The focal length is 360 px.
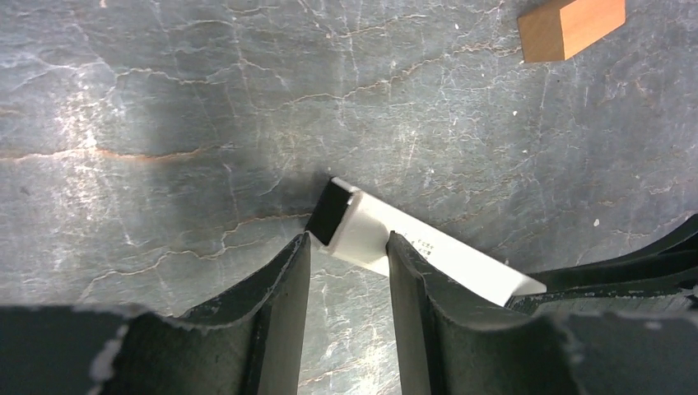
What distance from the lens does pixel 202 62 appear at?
0.125m

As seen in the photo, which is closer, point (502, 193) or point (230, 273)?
point (230, 273)

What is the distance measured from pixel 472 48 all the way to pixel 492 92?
2.7 cm

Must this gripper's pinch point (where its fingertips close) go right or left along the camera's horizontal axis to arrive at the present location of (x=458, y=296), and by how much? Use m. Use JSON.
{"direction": "right", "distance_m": 0.027}

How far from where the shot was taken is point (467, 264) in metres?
0.180

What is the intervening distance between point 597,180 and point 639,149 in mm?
54

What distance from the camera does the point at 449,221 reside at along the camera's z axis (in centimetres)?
19.9

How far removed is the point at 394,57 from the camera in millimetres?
158

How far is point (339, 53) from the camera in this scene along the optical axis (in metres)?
0.147

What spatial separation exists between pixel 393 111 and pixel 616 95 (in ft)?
0.599

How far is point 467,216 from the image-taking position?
205 mm

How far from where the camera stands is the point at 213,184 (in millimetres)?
137

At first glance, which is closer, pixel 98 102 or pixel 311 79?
pixel 98 102

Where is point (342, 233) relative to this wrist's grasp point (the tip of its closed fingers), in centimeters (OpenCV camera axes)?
(-0.2, -0.6, -0.9)

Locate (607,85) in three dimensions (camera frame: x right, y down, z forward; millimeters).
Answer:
(170, -75, 235)

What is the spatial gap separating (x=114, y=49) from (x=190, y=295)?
3.69 inches

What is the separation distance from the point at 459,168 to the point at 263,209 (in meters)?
0.107

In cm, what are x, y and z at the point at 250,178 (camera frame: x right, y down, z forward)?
(-4.2, -0.8, 14.3)

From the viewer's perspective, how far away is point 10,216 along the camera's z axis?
0.112m

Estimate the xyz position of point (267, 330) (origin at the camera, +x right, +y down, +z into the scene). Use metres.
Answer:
(-0.016, 0.025, 0.067)

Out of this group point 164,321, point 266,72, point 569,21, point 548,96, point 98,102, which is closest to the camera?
point 164,321

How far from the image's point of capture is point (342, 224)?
14.0 cm

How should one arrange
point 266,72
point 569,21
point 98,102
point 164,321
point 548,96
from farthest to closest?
1. point 548,96
2. point 569,21
3. point 266,72
4. point 98,102
5. point 164,321

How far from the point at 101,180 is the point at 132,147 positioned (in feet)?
0.050

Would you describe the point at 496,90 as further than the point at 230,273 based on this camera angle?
Yes

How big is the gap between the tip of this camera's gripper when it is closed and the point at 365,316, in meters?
0.060

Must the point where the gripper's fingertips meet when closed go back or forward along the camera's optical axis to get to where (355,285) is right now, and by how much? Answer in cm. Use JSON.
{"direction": "forward", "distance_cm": 3.2}
